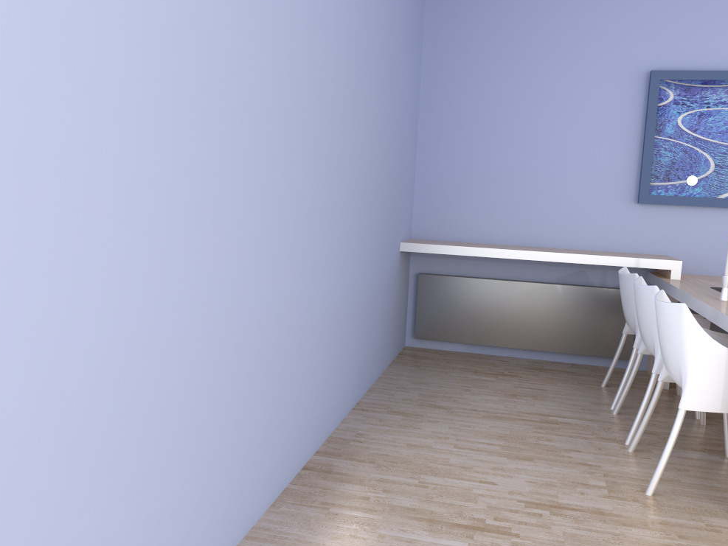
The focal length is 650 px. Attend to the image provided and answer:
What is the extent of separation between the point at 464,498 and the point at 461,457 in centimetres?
40

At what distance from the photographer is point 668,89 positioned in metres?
4.42

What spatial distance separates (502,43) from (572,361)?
2.38m

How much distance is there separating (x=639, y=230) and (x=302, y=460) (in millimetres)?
3087

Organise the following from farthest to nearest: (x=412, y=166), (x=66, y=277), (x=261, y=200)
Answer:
(x=412, y=166) → (x=261, y=200) → (x=66, y=277)

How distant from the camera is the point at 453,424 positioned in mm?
3377

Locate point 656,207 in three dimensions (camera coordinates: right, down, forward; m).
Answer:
(2.05, -0.46, 4.58)

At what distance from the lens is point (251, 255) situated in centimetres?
207

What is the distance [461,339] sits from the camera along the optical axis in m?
4.92

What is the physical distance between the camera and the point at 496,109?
15.6 feet

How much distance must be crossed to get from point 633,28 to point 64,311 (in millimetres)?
4426

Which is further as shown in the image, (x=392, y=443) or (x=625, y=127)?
(x=625, y=127)

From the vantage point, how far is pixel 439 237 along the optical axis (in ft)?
16.3

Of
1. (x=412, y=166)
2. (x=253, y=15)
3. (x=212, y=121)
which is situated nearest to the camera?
(x=212, y=121)

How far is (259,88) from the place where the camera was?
79.9 inches

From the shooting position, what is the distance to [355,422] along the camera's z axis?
3.34 m

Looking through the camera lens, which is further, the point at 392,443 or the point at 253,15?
the point at 392,443

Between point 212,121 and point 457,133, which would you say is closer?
point 212,121

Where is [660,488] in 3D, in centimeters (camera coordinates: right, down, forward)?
(124, 90, 272)

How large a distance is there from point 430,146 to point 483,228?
74 cm

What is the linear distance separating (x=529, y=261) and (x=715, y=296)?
155cm

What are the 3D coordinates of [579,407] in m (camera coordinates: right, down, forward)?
(1.24, 0.78, 3.76)

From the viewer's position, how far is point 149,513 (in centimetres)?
159
